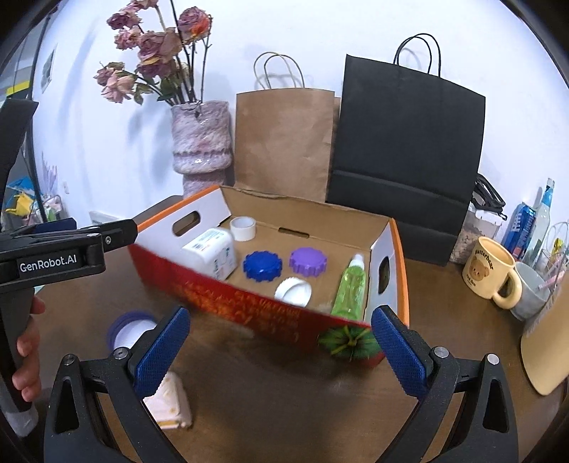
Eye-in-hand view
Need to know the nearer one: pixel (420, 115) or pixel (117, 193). pixel (420, 115)
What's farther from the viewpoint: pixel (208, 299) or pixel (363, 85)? pixel (363, 85)
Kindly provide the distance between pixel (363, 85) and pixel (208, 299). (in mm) 353 millimeters
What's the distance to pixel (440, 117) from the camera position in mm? 226 millimeters
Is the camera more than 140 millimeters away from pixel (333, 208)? yes
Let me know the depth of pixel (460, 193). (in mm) 264 millimeters
